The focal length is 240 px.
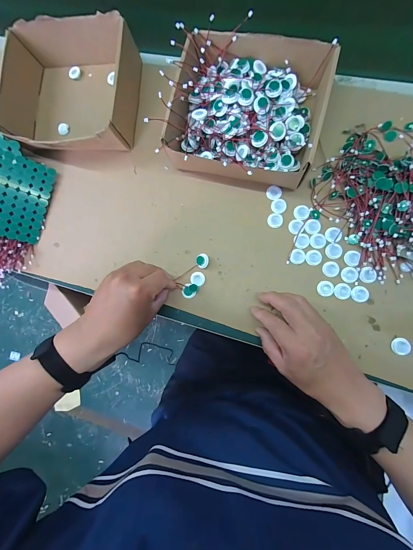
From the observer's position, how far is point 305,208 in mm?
365

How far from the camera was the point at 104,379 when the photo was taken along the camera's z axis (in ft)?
3.762

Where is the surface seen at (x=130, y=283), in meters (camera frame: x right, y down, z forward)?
(-0.094, 0.010, 0.297)

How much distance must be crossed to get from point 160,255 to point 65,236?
181 mm

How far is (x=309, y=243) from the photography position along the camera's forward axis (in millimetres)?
364

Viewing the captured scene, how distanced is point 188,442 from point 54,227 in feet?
1.342

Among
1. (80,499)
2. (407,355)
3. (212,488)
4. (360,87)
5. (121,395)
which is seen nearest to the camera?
(212,488)

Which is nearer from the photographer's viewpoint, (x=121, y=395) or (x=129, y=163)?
(x=129, y=163)

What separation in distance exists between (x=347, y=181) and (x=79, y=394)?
1.329 meters

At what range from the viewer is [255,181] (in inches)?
15.03

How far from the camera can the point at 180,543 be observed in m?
0.198

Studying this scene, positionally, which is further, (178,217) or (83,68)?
(83,68)

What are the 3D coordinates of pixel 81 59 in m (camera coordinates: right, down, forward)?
(-0.226, -0.391, 0.435)

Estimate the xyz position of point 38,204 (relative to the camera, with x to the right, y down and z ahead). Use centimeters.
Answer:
(-29.5, -12.4, 42.3)

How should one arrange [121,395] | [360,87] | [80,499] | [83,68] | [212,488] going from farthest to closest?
[121,395] → [83,68] → [360,87] → [80,499] → [212,488]

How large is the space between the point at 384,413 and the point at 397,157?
34.5cm

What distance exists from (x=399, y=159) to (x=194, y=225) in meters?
0.311

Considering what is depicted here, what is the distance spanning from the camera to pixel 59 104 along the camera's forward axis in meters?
0.455

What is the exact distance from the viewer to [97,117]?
0.448 metres

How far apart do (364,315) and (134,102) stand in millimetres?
506

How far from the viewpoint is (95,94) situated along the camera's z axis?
0.449 metres

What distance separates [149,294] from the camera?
1.011 feet

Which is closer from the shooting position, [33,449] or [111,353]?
[111,353]
